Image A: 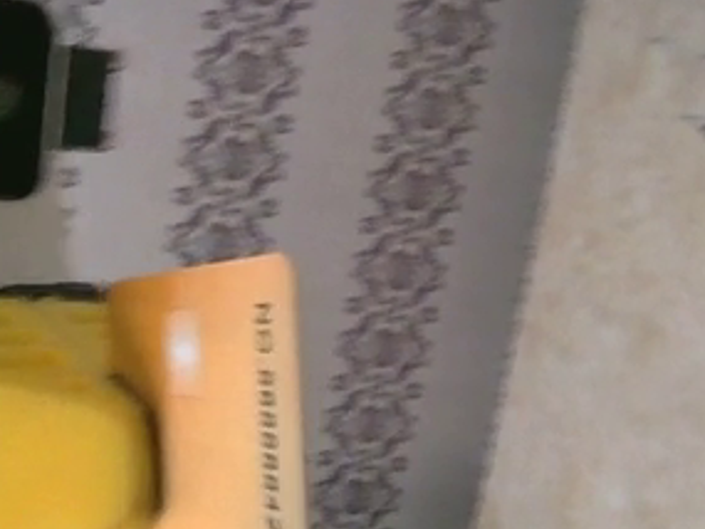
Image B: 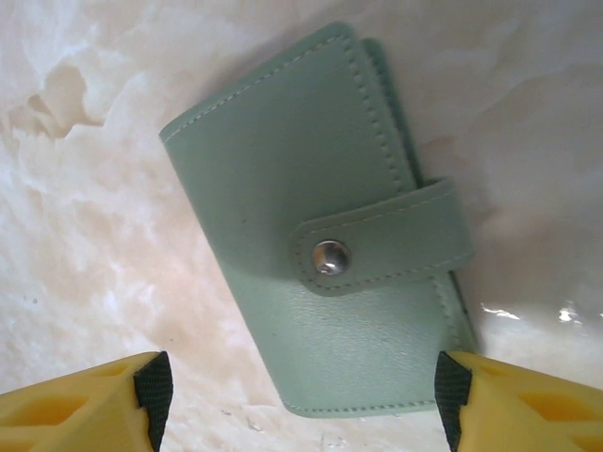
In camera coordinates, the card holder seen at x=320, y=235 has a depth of 4.1 inches.
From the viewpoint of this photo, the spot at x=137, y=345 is 7.5 inches away.
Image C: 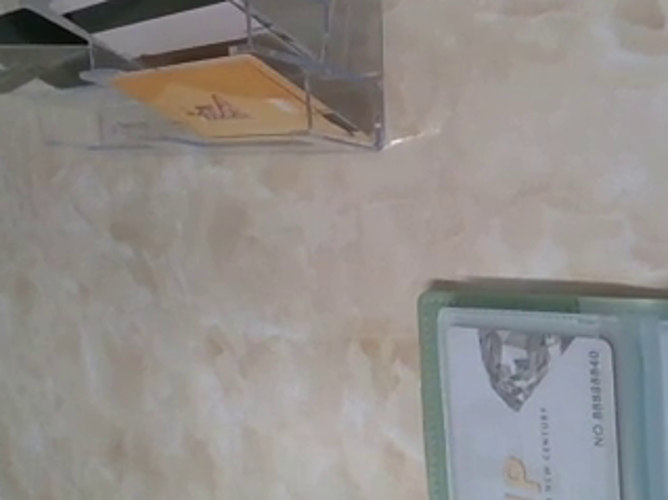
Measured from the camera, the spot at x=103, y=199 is 16.7 inches away.
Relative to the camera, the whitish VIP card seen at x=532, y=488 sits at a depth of 9.0 inches.
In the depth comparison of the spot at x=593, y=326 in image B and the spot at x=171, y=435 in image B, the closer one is the spot at x=593, y=326 in image B.
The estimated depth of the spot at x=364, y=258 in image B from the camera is 4.0 inches.
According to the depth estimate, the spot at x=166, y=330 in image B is 7.0 inches from the camera.
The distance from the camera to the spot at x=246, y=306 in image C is 13.4 inches.
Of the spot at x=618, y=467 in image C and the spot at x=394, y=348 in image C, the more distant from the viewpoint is the spot at x=394, y=348 in image C.
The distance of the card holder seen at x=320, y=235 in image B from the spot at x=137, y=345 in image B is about 5.5 inches.
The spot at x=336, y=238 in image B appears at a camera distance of 4.0 inches.
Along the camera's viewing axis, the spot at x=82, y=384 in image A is 5.4 inches out.
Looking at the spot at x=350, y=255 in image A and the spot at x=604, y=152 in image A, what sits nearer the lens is the spot at x=604, y=152 in image A.
